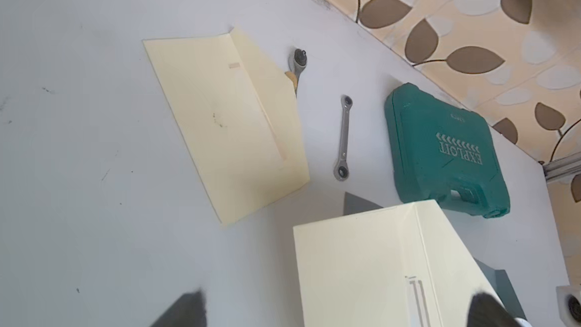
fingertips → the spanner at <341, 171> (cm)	38
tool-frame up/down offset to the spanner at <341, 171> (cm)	19 down
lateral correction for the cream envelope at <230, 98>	left
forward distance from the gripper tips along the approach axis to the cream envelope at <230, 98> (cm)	33
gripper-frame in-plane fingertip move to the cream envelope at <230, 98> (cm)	14 left; 8 down
